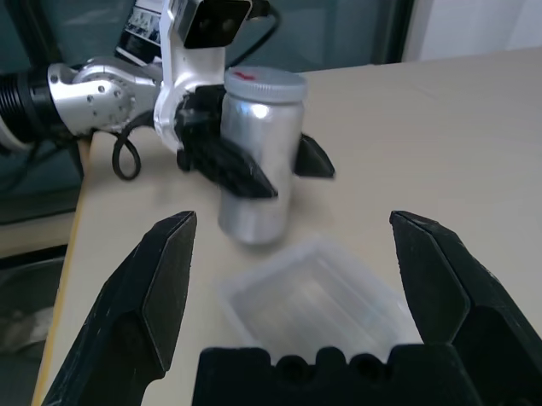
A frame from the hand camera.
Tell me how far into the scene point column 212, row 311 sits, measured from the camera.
10.7 inches
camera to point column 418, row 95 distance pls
26.8 inches
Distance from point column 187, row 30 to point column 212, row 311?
8.4 inches
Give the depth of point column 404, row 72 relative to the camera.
32.0 inches
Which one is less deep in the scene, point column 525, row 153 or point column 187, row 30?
point column 187, row 30
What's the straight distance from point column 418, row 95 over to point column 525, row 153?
10.2 inches
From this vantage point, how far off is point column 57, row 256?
51.5 inches
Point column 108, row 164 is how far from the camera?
18.1 inches
